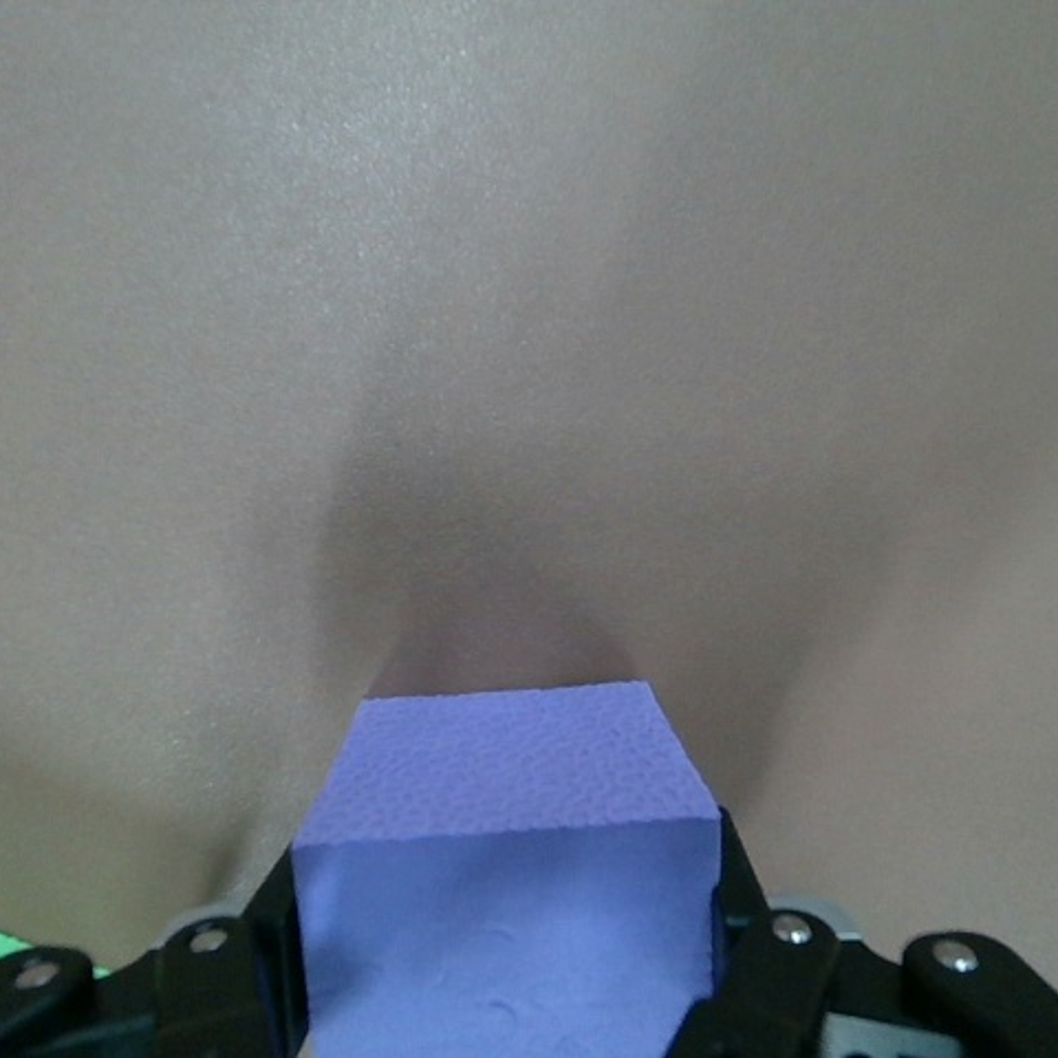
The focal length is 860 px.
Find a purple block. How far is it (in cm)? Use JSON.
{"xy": [505, 854], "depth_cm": 11.4}
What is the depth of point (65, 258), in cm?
15.5
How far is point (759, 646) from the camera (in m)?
0.181
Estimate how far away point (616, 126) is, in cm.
16.3
